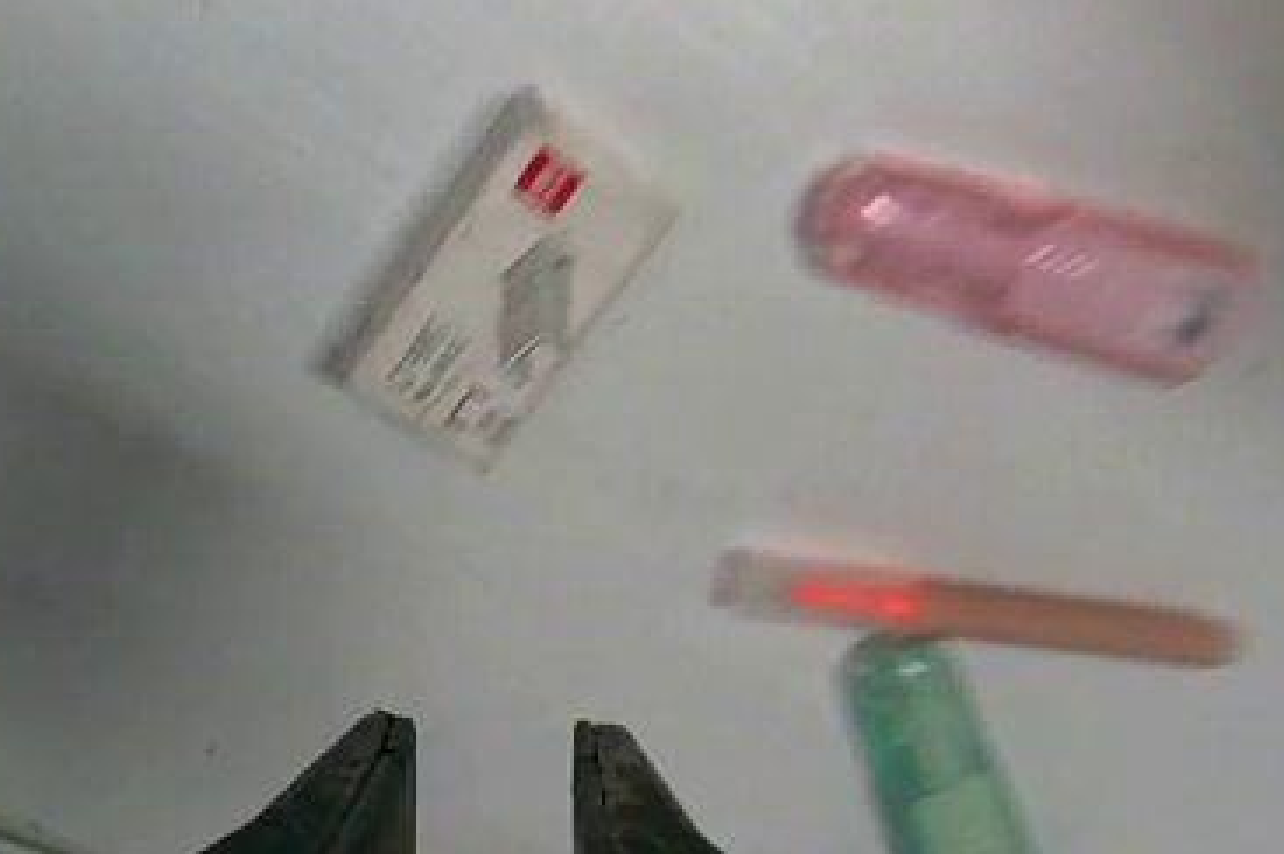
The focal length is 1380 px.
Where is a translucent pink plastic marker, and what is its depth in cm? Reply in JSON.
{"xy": [1131, 292], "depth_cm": 24.8}
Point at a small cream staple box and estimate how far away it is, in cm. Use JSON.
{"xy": [502, 281], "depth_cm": 23.1}
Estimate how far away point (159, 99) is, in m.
0.213
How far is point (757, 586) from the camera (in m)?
0.276
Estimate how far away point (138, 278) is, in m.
0.226
